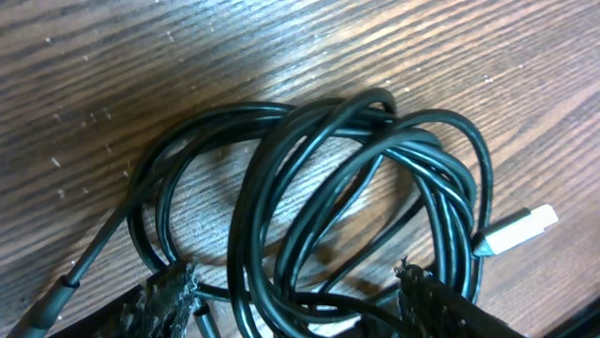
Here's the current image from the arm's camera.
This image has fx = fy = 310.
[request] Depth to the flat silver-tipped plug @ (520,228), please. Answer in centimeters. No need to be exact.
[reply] around 12 cm
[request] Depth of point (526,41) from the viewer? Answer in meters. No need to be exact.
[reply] around 0.14 m
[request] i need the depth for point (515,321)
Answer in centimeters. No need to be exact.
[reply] around 23 cm
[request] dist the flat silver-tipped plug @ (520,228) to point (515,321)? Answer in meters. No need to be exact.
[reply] around 0.16 m
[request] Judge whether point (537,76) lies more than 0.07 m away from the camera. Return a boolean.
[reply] true
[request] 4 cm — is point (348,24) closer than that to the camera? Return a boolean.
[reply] false
